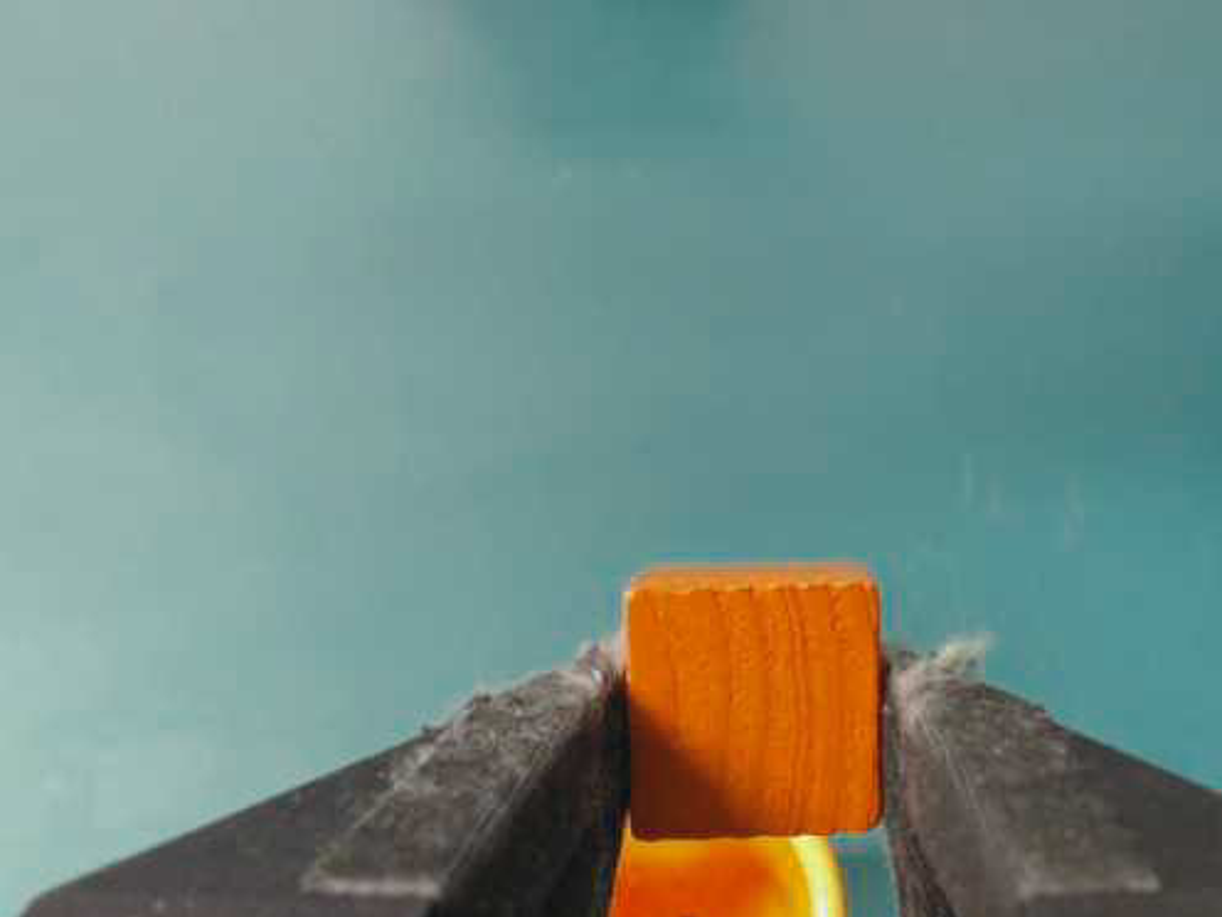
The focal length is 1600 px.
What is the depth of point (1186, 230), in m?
0.386
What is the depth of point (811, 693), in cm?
14.2
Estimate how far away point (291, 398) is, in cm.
37.0
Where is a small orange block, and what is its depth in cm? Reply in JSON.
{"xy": [752, 659], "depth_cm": 14.2}
